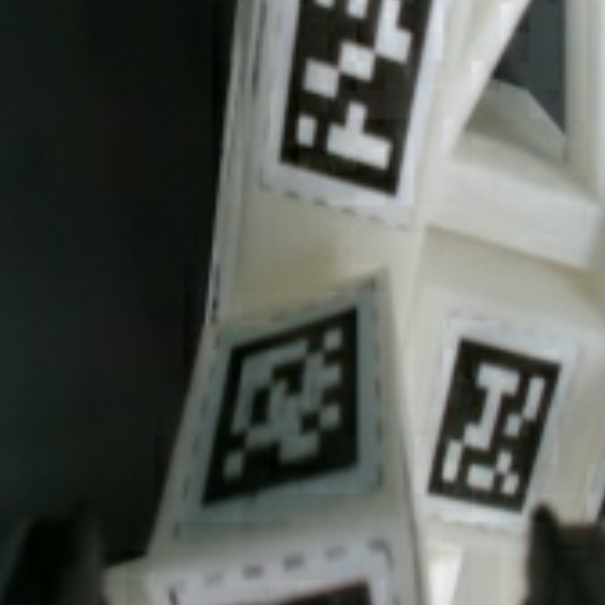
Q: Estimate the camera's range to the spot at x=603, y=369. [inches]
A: 4.2 inches
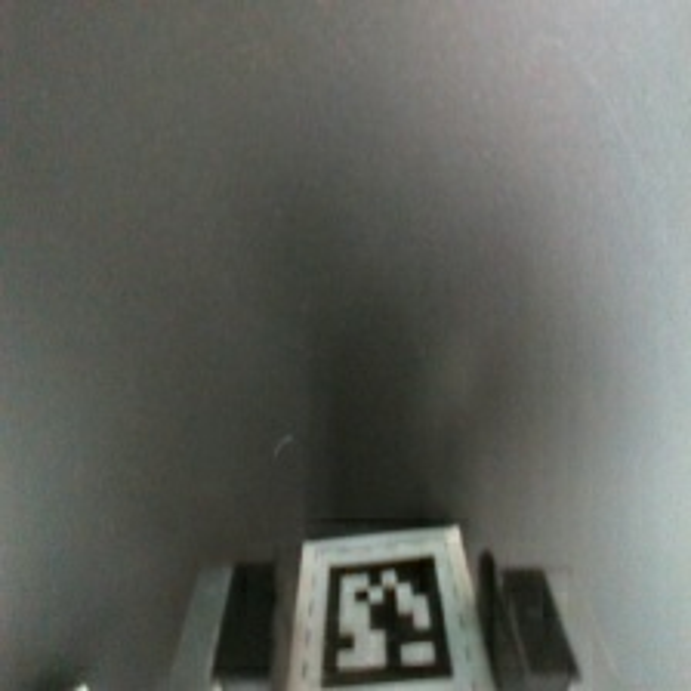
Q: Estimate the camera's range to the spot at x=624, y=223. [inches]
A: 3.5 inches
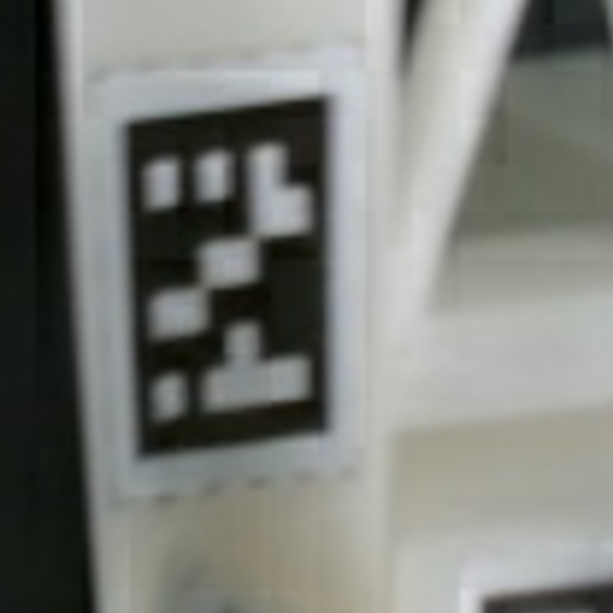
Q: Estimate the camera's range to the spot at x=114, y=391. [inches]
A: 3.5 inches
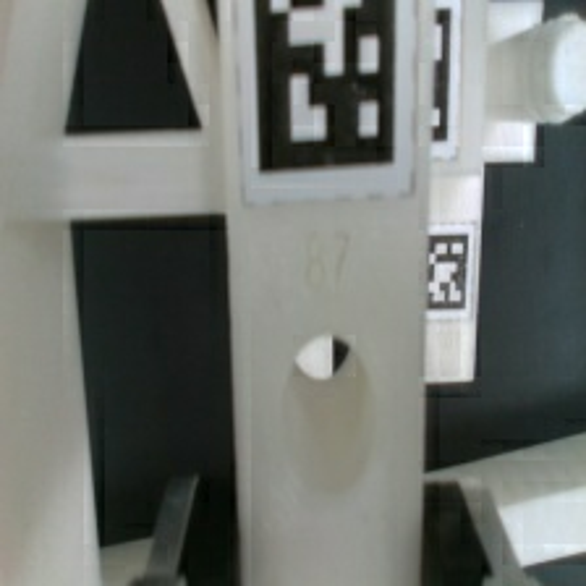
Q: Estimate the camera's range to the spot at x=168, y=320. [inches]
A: 8.9 inches
